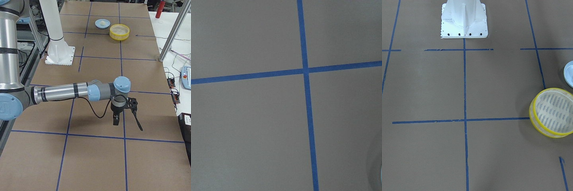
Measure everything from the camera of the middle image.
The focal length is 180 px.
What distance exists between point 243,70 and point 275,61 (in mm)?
63

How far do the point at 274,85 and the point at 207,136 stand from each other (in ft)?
0.524

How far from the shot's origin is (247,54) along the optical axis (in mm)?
344

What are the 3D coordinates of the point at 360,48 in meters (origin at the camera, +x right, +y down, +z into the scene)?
(0.139, -0.088, 0.356)

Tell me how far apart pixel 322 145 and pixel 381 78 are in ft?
0.544

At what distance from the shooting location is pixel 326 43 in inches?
13.87

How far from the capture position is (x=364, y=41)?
356 millimetres

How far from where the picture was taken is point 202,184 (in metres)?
0.341

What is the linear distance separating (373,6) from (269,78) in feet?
0.775

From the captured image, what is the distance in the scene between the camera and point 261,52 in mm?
346

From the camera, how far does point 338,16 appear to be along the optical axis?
35.3cm

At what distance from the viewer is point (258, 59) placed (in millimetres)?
346

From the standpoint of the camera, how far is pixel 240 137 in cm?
34.4

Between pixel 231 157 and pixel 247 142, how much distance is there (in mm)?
44

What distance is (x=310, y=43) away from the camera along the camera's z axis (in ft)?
1.151

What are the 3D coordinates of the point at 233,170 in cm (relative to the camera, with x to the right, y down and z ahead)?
(-10.0, 14.3, 34.4)

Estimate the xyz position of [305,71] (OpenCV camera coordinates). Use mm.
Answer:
(35, -45, 351)

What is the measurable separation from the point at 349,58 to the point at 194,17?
301mm
